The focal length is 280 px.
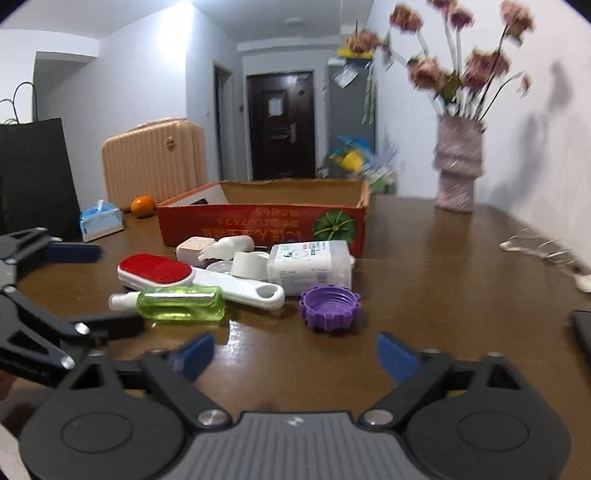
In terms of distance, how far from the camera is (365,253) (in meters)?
0.39

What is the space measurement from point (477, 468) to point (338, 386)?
6.20 inches

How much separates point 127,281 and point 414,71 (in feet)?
1.97

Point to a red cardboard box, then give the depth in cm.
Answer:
(258,222), 38.8 cm

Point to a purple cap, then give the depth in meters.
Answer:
[330, 307], 0.249 meters

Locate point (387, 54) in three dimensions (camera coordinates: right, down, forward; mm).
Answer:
(769, -1604, 1931)

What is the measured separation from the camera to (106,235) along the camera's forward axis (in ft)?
1.77

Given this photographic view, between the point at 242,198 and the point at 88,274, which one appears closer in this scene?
the point at 88,274

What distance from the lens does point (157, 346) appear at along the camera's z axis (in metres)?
0.21

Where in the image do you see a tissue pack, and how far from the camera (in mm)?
(100, 220), 525 mm

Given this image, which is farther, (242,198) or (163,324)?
(242,198)

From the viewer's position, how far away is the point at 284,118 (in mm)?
4618

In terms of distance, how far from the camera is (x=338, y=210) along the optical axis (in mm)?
360

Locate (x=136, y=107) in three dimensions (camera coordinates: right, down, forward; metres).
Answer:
(-1.797, -1.561, 2.595)

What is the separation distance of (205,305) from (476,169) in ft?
2.14

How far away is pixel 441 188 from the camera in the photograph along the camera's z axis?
644 millimetres

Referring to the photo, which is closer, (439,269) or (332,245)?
(332,245)

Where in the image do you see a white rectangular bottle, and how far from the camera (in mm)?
[311, 266], 271 mm

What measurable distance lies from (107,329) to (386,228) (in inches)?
18.14

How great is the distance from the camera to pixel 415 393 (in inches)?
2.40

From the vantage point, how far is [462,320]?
233mm

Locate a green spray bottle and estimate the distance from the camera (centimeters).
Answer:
(178, 303), 24.4 centimeters
